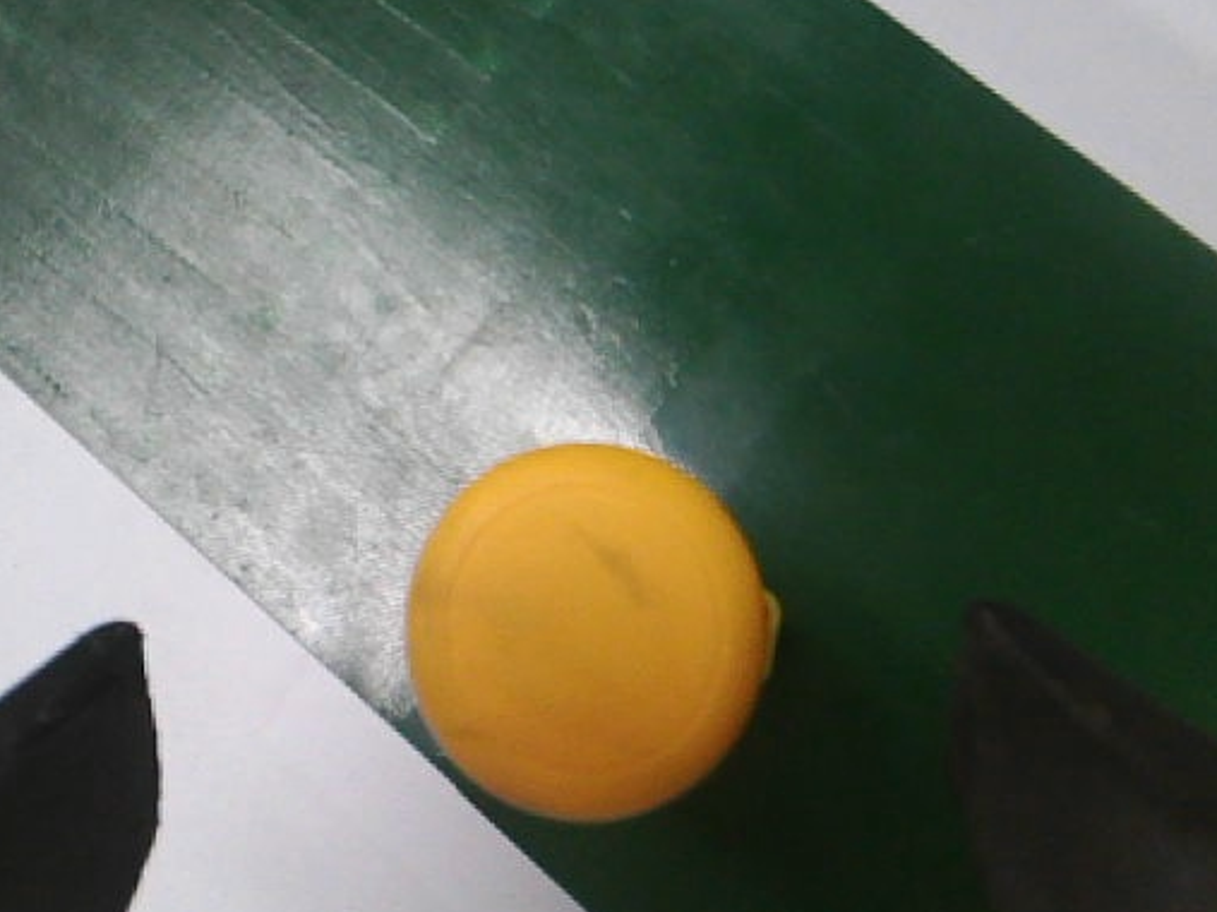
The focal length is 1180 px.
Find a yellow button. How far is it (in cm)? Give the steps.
Position in the image: (594, 615)
Opposite edges: (523, 808), (651, 456)
Span in the image = √((651 − 523)² + (808 − 456)²) = 375 px
True span ≈ 3.7 cm
Distance from the camera = focal length × true span ÷ span in the image = 1180 × 3.7 ÷ 375 = 11.6 cm
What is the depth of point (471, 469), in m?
0.198
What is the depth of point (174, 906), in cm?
26.0
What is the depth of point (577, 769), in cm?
11.4
